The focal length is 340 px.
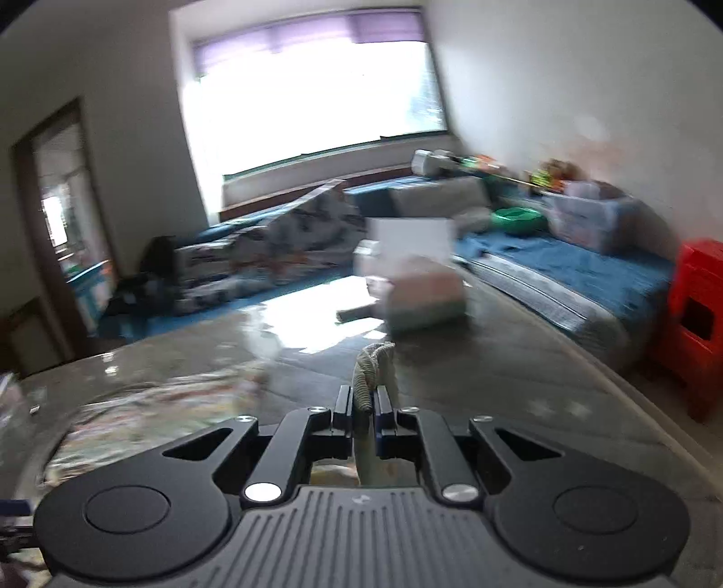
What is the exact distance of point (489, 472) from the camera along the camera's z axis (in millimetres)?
69

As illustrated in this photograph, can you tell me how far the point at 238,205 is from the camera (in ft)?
7.341

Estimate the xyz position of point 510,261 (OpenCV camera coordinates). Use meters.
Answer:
(0.660, -0.233, 1.375)

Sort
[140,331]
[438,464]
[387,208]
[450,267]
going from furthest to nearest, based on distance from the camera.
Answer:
1. [387,208]
2. [140,331]
3. [450,267]
4. [438,464]

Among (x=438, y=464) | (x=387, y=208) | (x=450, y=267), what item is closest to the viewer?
(x=438, y=464)

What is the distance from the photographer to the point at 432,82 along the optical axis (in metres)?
2.561

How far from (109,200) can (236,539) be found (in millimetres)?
2572

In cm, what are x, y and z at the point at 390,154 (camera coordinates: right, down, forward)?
(23.9, -136.3, 263.5)

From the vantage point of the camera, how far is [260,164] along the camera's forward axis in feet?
8.485

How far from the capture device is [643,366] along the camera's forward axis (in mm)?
910

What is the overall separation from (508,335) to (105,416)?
1.874 ft

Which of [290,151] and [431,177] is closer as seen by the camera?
[431,177]

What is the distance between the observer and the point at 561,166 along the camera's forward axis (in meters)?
1.541

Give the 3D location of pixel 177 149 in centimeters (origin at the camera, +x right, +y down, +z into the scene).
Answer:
(-121.1, -107.8, 177.0)

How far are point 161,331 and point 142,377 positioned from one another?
4.041 feet

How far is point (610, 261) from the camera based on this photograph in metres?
1.148

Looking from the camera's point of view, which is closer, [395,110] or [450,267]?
[450,267]

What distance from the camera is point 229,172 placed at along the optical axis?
2.552 meters

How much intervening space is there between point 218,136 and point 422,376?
2913 millimetres

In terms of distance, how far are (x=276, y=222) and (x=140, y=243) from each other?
3.364 ft

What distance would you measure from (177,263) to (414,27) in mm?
2914

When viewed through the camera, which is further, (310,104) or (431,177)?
(310,104)

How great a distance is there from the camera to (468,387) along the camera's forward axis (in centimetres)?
31.1
